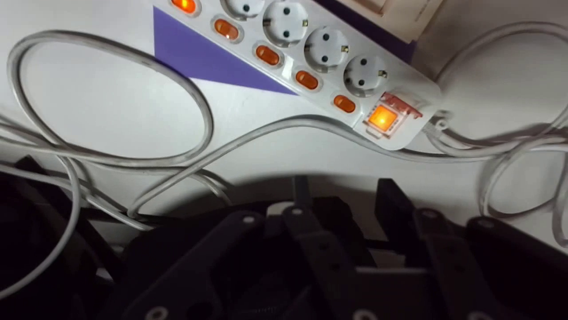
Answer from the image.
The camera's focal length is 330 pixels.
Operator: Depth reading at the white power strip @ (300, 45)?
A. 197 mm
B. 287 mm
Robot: B
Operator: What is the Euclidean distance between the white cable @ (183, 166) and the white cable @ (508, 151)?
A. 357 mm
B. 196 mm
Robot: A
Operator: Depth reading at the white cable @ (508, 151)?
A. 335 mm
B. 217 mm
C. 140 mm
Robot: A
